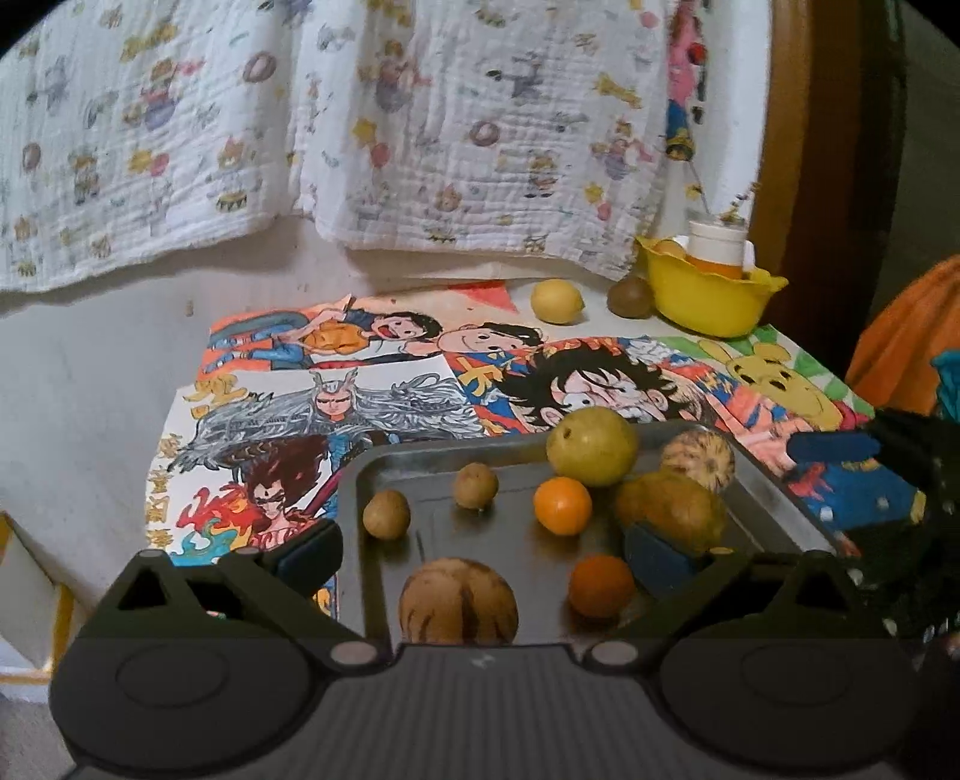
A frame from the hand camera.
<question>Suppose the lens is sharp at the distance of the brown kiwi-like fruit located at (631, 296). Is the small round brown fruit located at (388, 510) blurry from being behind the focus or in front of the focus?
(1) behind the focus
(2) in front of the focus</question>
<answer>2</answer>
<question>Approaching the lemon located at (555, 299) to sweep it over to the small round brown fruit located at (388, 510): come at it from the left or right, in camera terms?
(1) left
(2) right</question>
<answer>2</answer>
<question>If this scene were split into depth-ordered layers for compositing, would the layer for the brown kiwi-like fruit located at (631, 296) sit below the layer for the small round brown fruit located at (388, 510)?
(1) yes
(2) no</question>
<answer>1</answer>
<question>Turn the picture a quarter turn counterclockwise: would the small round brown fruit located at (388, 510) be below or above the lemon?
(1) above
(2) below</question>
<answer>2</answer>
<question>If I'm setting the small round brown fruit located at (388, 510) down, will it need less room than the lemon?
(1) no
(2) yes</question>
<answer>2</answer>
